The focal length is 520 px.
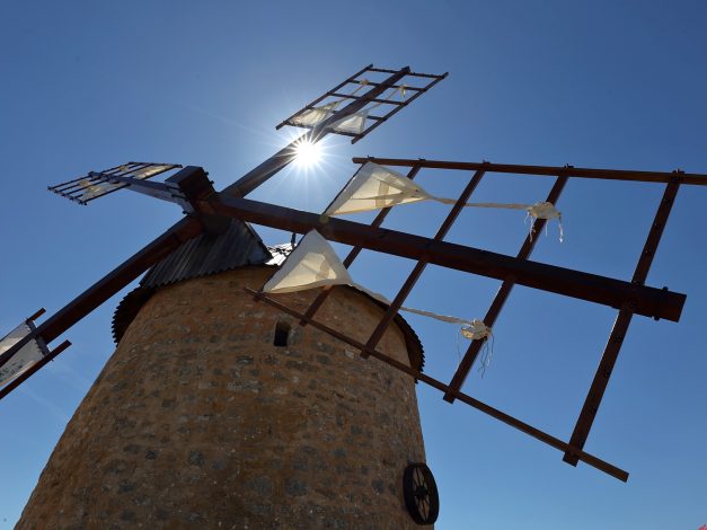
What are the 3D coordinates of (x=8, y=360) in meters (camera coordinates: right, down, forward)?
(-4.21, 1.16, 6.22)

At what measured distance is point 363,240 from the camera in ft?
17.0

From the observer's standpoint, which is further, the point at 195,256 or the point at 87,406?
the point at 195,256

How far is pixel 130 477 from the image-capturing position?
4468 mm

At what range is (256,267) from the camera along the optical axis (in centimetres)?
608

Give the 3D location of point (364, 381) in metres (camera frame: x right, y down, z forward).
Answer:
(0.12, 1.25, 5.58)

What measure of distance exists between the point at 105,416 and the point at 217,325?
1391 millimetres

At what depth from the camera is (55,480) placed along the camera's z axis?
493 centimetres

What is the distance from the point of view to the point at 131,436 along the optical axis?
4765 mm

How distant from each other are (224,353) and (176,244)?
2.32 meters

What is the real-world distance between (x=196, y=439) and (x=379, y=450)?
5.83ft

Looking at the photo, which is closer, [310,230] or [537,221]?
[537,221]

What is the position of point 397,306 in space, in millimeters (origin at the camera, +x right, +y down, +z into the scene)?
(366, 345, 4386)

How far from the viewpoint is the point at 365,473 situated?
16.1 feet

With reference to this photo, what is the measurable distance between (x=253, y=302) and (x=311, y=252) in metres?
1.25

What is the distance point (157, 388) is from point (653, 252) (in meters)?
4.49

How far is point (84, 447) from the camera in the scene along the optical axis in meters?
4.97

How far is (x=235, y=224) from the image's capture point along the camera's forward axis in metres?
6.79

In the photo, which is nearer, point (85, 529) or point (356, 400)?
point (85, 529)

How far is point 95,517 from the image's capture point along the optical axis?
4.33 m

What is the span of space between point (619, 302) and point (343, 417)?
2.69 m

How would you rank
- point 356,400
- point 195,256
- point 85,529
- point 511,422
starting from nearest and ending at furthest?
point 511,422
point 85,529
point 356,400
point 195,256

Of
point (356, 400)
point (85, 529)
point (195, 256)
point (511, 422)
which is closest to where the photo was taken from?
point (511, 422)
